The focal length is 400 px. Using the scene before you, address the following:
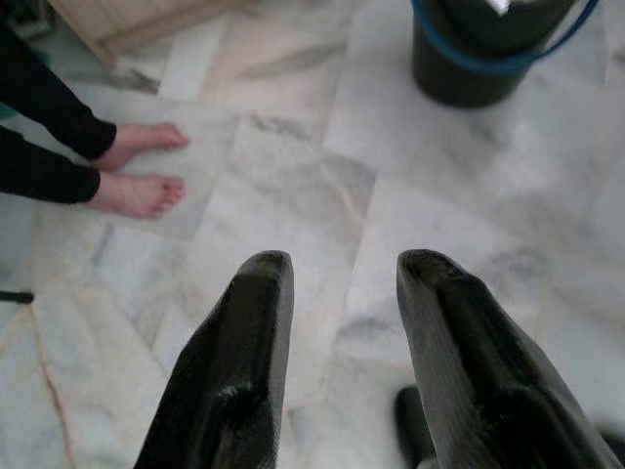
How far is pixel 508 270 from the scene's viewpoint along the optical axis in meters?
0.708

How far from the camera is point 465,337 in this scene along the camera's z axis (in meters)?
0.063

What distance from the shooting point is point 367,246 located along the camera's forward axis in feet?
2.468

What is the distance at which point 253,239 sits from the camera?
783mm

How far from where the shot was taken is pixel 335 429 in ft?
2.116

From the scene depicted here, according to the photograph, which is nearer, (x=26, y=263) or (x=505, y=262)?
(x=505, y=262)

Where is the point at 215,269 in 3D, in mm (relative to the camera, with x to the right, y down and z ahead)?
(-191, 70, 775)

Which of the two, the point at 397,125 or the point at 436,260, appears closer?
the point at 436,260

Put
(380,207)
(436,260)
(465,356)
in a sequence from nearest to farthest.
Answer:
(465,356) < (436,260) < (380,207)

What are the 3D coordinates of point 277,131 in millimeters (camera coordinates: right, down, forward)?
(-77, -222, 859)

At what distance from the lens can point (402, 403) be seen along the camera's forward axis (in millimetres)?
629

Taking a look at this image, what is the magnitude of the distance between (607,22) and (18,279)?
1.413 metres

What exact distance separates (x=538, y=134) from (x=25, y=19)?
4.294 feet

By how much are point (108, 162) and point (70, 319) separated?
1.108 ft

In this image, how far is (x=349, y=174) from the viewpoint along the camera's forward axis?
2.651 feet

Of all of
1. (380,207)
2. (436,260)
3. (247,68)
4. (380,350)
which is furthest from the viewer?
(247,68)

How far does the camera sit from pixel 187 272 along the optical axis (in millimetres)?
783

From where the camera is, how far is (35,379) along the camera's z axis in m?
0.772

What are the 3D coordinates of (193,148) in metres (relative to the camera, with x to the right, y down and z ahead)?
(-0.264, -0.190, 0.875)

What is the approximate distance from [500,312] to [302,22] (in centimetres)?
103.2

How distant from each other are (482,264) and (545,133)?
1.098 ft

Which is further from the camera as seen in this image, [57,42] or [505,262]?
[57,42]

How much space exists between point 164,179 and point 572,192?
829 millimetres
